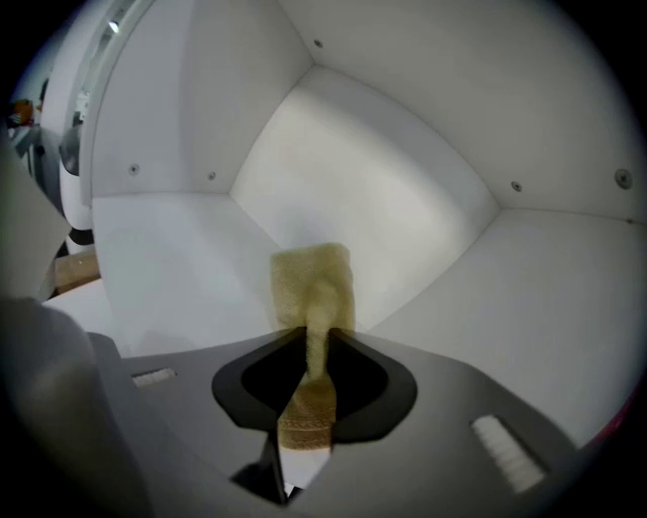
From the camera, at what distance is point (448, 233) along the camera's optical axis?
17.8 centimetres

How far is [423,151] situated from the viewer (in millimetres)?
162

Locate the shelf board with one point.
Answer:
(171, 264)

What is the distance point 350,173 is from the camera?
0.667 feet

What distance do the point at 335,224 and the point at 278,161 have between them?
0.14 metres

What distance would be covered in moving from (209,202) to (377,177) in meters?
0.27

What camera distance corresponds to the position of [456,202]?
165mm

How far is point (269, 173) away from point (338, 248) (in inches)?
8.39

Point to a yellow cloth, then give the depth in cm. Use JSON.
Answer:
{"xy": [313, 287], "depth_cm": 11.2}

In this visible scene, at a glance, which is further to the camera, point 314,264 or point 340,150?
point 340,150

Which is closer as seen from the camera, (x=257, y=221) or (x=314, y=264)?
(x=314, y=264)

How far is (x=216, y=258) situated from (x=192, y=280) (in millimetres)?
47

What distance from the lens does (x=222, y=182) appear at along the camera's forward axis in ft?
0.81

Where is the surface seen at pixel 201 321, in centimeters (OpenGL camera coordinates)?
(-11.2, -6.1, -11.4)

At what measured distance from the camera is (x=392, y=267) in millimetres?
216

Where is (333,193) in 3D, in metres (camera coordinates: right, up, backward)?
(0.016, 0.092, -0.218)

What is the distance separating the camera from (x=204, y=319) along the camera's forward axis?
4.59 inches

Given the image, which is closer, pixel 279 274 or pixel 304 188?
pixel 279 274

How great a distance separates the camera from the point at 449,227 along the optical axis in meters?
0.18
